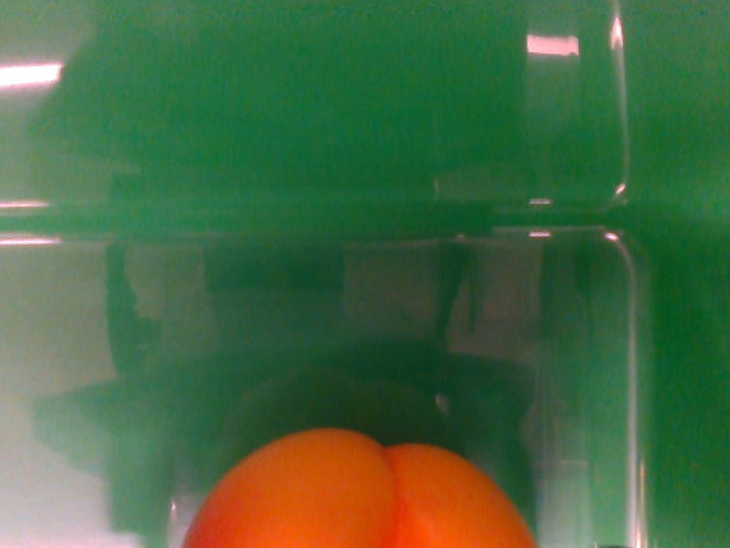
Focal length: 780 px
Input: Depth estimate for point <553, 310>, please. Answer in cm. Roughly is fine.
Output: Approximately 16 centimeters
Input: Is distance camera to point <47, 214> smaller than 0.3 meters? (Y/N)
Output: Y
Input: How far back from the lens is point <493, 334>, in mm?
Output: Approximately 160 millimeters
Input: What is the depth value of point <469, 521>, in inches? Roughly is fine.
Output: Approximately 5 inches
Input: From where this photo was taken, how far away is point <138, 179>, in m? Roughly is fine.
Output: Approximately 0.15 meters
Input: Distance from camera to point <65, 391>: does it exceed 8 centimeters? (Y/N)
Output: Y
